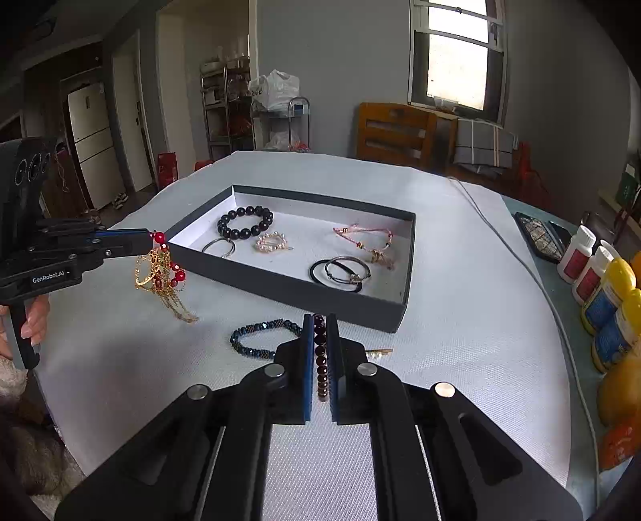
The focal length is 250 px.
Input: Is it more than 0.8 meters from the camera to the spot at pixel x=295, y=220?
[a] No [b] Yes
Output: a
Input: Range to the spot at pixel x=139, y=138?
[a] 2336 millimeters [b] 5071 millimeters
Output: a
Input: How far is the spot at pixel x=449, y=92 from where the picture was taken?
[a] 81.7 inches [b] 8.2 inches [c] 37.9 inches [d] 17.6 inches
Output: c
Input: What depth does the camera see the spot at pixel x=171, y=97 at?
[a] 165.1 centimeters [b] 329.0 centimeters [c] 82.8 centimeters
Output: a
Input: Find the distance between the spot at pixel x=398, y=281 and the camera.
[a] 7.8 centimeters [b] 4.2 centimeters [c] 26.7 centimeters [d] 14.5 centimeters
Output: c
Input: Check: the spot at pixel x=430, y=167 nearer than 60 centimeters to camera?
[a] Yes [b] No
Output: b
